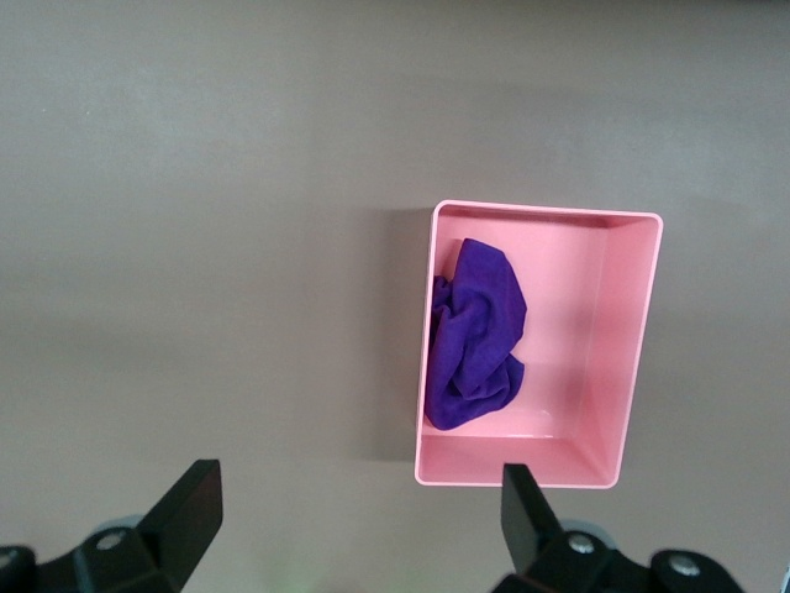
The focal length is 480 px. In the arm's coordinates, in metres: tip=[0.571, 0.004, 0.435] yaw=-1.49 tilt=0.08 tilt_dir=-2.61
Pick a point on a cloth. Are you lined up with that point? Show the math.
Cloth: at (478, 309)
Spot straight below the gripper: (373, 280)
Offset right in the picture ≈ 0.122 m
Offset up in the picture ≈ -0.029 m
Picture right, in the arm's axes = (cos(yaw), sin(yaw)) = (cos(-1.49), sin(-1.49)) = (0.081, -0.997)
Picture up, in the arm's axes = (-sin(yaw), cos(yaw)) = (0.997, 0.081)
Move = offset right × picture right + offset up × picture up = 0.122 × (0.081, -0.997) + (-0.029) × (0.997, 0.081) = (-0.019, -0.124) m
New position = tip + move = (0.571, 0.004) + (-0.019, -0.124) = (0.552, -0.120) m
Distance to move = √((-0.019)² + (-0.124)²) = 0.125 m
Lined up (within 0.02 m)? 0.125 ≥ 0.02, so no
